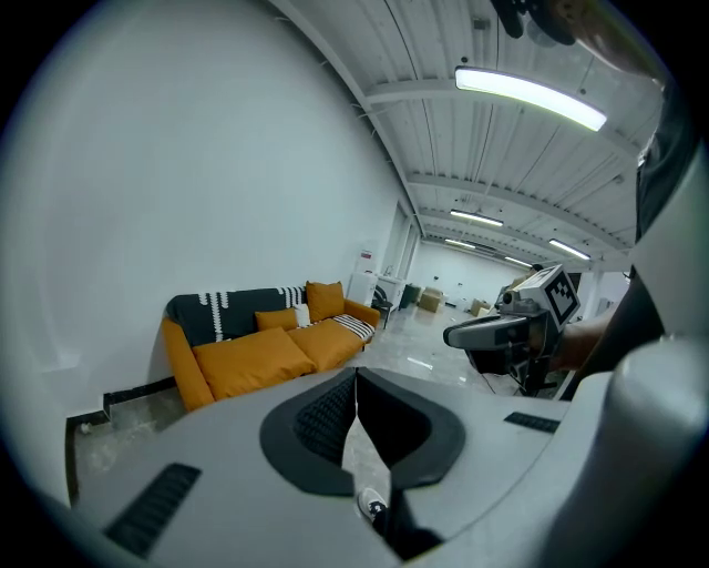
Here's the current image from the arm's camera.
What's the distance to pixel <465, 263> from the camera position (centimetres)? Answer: Approximately 442.1 cm.
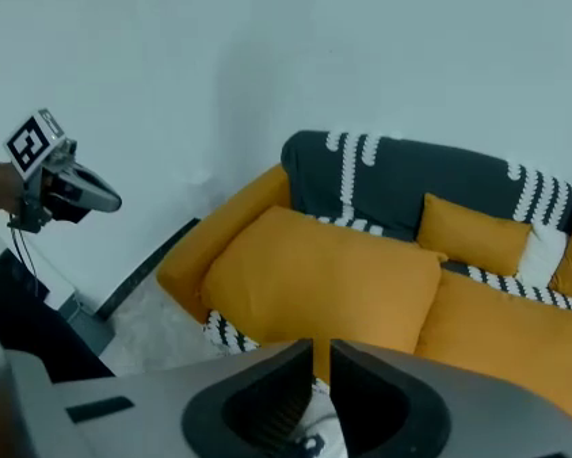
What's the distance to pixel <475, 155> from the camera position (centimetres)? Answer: Approximately 46.0 cm.
